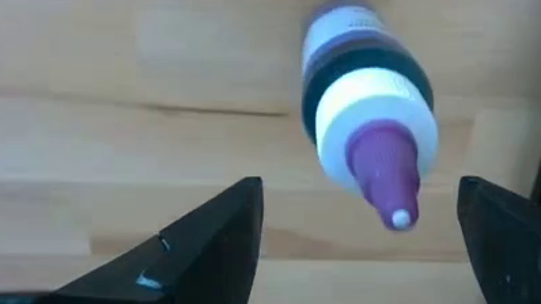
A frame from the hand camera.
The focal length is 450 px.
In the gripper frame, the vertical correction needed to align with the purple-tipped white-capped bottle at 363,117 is 2.4 cm up.
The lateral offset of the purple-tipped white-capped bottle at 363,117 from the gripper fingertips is 0.3 cm to the left.
